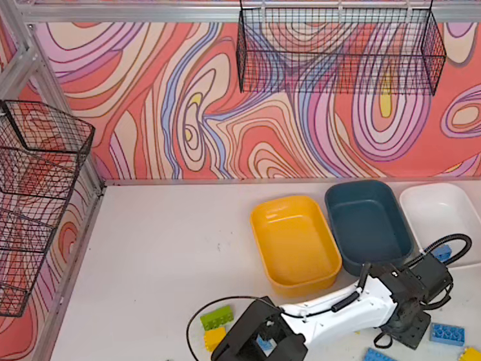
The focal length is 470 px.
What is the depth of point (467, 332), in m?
0.965
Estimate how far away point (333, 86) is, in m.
1.096
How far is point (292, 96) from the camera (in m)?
1.107
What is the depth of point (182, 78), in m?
1.063
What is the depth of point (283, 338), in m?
0.552
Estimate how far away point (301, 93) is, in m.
1.108
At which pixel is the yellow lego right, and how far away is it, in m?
(472, 360), 0.909 m
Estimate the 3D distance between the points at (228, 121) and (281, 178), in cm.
21.7
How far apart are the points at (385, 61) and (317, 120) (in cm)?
20.9
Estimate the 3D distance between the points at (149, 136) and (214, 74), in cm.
24.8
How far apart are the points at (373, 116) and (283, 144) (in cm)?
23.8
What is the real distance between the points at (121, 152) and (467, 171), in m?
0.918
